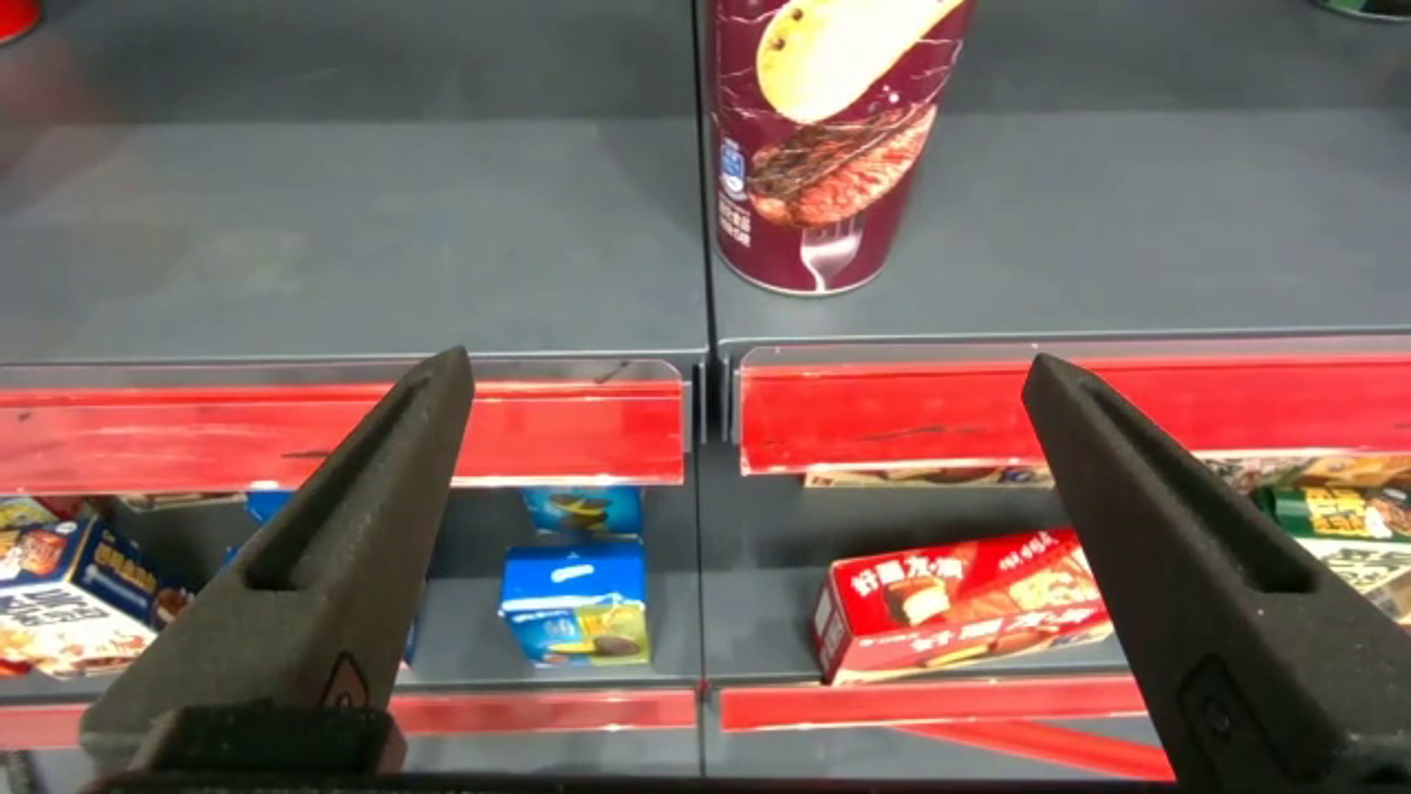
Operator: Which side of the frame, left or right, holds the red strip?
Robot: right
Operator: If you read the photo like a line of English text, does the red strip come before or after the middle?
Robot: after
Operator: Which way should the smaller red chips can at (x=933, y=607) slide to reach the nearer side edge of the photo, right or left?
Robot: right
